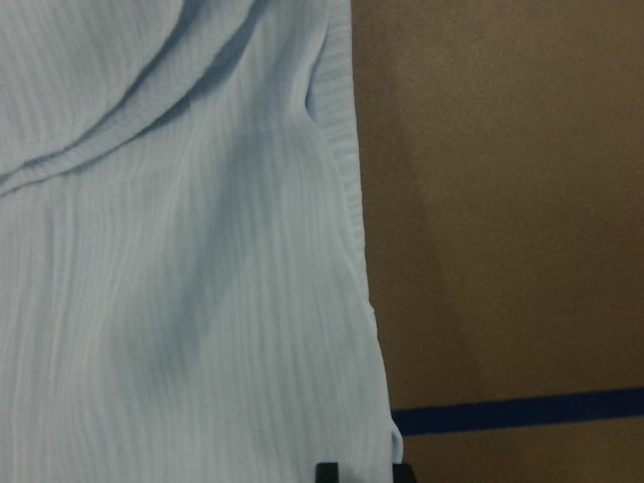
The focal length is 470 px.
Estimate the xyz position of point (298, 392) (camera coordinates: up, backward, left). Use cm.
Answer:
(-5.5, -16.7, 0.9)

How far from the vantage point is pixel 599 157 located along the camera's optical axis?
0.545ft

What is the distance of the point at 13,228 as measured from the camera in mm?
196

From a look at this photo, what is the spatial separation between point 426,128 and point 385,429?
109mm

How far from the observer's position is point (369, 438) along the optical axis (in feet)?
0.508

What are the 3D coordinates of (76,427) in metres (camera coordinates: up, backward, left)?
(-0.071, -0.176, 0.093)

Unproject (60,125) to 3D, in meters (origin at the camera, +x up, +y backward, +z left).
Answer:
(0.049, -0.199, 0.113)

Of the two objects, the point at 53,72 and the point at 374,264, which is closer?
the point at 374,264

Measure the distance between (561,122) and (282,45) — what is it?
0.353 ft

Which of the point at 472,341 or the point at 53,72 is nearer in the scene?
the point at 472,341

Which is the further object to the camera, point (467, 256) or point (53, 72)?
point (53, 72)

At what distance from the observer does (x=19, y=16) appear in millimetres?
207

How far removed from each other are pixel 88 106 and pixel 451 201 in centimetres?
15.6

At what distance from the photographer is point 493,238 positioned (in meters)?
0.170

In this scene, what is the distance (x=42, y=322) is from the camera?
186 mm

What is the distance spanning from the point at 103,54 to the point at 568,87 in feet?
0.616

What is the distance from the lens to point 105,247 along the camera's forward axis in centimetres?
19.0

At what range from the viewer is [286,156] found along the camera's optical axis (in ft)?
0.574

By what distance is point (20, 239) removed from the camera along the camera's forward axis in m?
0.195

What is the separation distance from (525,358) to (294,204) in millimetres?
100
